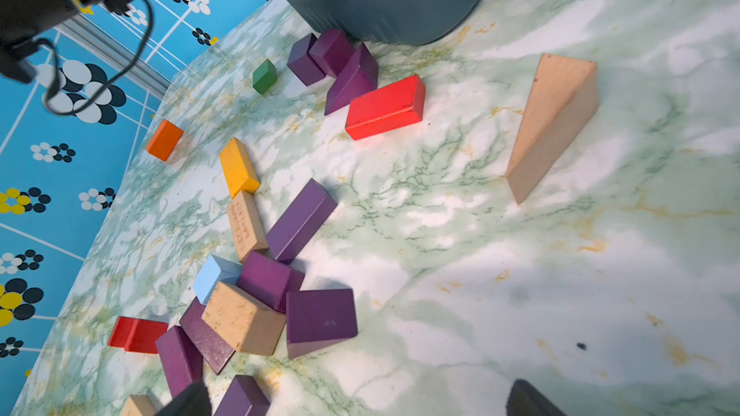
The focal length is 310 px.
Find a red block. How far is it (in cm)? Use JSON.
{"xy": [386, 109], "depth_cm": 22.1}
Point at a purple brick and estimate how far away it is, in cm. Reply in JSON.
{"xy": [239, 415], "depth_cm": 19.2}
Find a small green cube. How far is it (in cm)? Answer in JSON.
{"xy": [264, 75], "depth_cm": 37.4}
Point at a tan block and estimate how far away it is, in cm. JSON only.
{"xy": [239, 317], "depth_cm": 20.6}
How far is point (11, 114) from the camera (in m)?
0.563
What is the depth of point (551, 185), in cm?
15.2
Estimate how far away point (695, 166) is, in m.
0.124
